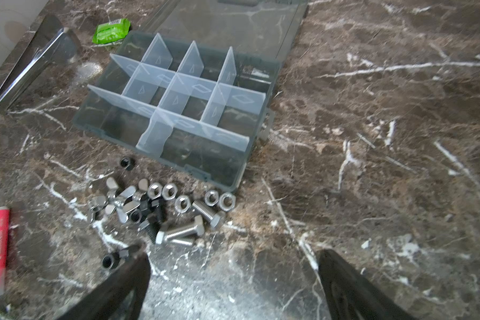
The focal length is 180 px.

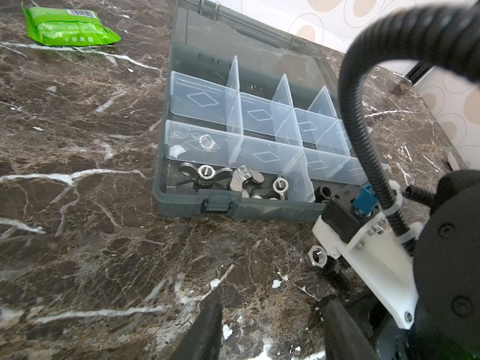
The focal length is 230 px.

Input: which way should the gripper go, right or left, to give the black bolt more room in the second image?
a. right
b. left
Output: b.
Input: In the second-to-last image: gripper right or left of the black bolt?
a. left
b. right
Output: b.
